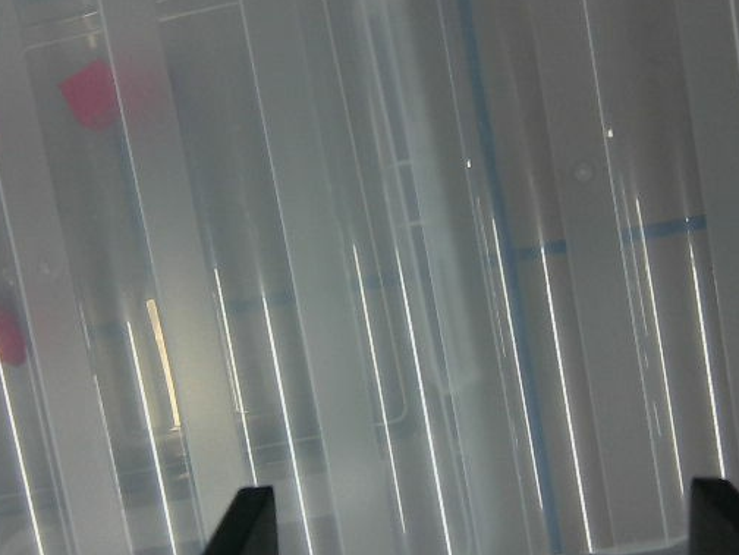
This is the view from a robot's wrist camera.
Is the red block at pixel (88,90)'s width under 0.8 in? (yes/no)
no
